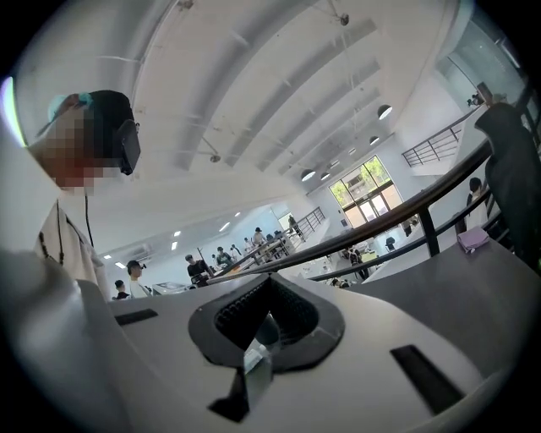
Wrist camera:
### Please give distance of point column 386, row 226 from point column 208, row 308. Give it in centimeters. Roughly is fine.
Looks like 66 cm.

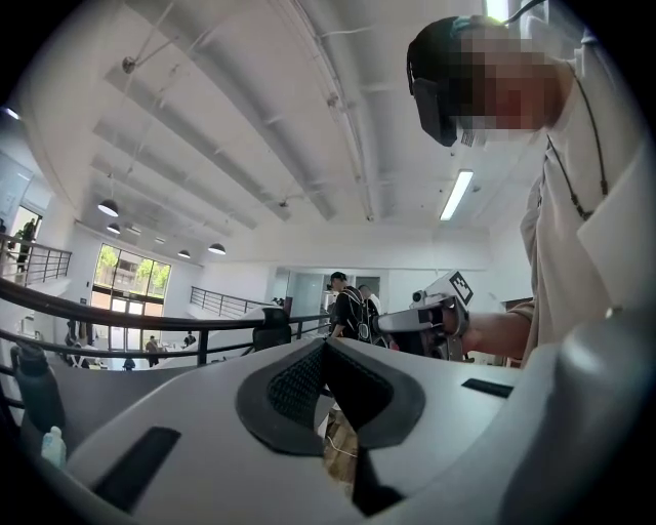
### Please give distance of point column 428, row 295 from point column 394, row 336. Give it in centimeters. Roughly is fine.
Looks like 10 cm.

